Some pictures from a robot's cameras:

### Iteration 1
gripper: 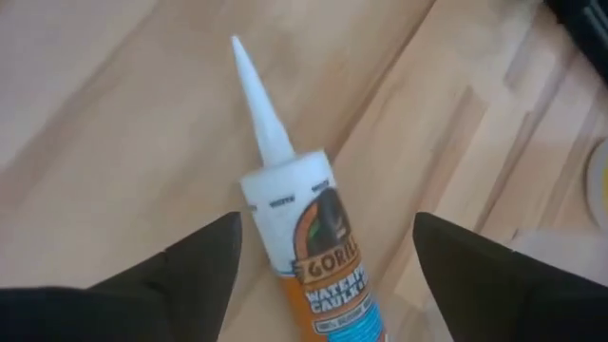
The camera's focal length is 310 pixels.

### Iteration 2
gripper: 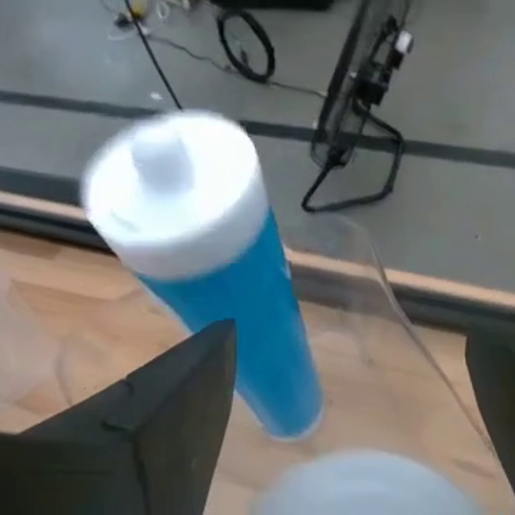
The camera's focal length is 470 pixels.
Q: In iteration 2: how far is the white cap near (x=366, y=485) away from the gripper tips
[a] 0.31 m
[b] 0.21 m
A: [b]
